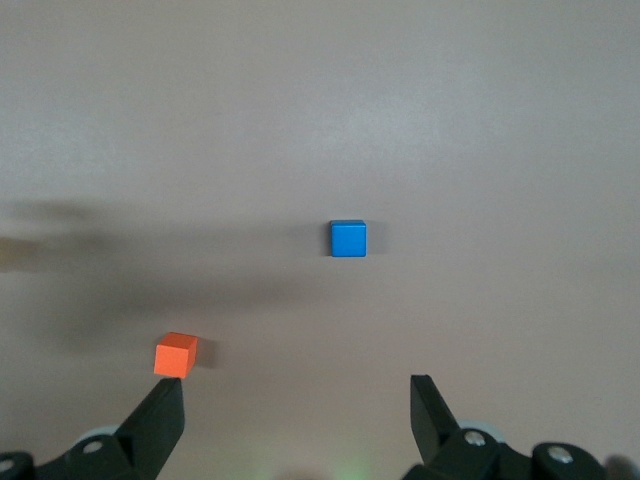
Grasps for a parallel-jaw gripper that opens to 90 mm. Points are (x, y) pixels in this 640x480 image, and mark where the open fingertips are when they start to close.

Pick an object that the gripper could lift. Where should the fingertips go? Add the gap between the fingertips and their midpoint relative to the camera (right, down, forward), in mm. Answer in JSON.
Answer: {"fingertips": [[156, 334], [200, 368]], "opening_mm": 89, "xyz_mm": [-232, 179, 623]}

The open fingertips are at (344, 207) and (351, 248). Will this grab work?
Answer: No

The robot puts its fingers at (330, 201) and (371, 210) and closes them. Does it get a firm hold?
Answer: No

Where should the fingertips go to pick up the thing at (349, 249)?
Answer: [[325, 237], [370, 237]]

